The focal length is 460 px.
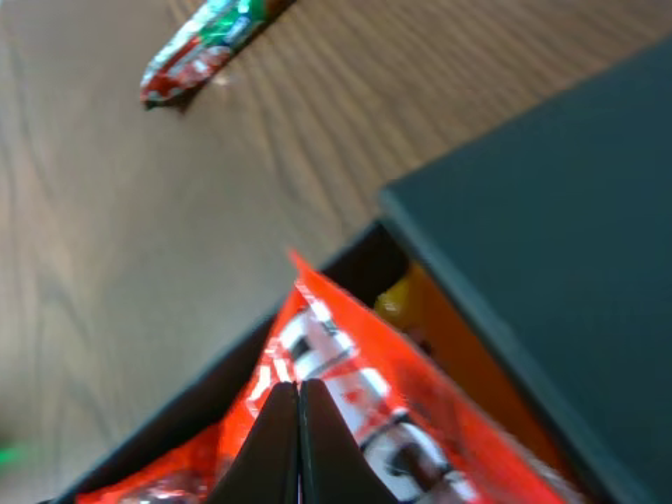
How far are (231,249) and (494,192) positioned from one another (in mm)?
171

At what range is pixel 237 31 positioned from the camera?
28.0 centimetres

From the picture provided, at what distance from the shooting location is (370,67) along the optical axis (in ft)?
0.79

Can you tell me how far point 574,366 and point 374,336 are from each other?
4.5cm

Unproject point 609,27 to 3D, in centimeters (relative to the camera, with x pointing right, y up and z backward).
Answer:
(10.7, 8.8, -18.7)

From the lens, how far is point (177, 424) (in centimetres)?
15.6

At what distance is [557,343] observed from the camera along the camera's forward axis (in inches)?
3.98

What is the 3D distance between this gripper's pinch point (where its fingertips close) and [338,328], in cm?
3.5

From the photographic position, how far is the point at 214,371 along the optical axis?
0.14 metres

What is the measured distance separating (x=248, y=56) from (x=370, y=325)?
233 mm

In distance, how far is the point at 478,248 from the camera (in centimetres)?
11.4

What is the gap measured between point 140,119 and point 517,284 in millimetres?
316

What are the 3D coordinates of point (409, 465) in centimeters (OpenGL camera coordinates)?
(1.7, -5.0, -10.7)

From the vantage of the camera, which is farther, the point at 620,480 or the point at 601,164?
the point at 601,164

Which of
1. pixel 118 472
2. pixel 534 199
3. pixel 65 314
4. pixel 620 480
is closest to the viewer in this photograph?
pixel 620 480

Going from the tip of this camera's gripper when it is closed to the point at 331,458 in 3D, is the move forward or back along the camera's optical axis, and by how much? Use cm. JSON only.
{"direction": "back", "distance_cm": 2.9}

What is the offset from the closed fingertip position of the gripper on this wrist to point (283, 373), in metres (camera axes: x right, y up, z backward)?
(-0.006, -0.001, -0.036)

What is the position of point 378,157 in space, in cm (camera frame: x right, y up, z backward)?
(2.0, 4.6, -22.5)

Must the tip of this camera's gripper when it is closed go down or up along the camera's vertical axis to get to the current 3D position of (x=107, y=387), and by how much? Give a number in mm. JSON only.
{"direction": "down", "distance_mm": 54}

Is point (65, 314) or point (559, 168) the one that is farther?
point (65, 314)

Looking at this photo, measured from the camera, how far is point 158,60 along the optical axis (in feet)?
0.94

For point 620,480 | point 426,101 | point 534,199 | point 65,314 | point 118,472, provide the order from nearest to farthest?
point 620,480
point 534,199
point 118,472
point 426,101
point 65,314

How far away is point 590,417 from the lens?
0.308 ft

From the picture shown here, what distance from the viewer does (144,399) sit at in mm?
265

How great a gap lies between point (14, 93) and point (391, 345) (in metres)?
0.56

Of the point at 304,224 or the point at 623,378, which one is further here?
the point at 304,224

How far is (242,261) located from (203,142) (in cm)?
9.4
